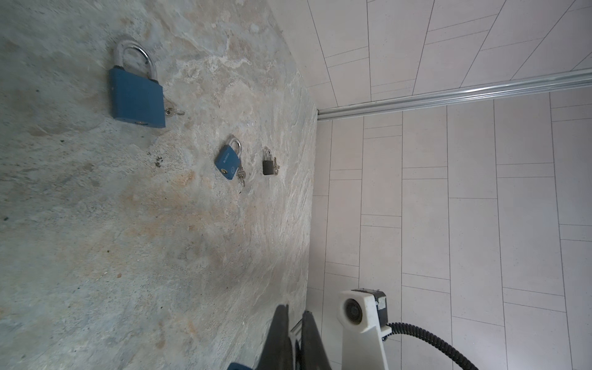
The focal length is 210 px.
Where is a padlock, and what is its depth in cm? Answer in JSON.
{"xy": [136, 93], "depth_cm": 19.2}
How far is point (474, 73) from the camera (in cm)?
60.5
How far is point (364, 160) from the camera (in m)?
0.781
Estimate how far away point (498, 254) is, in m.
0.593
